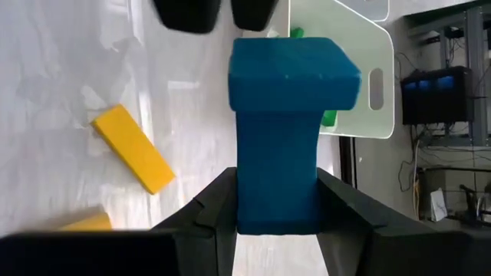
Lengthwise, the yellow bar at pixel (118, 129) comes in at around 74 millimetres.
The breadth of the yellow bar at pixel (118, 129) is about 25 millimetres.
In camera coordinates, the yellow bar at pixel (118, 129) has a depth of 195 millimetres.
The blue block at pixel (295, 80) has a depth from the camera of 57 millimetres.
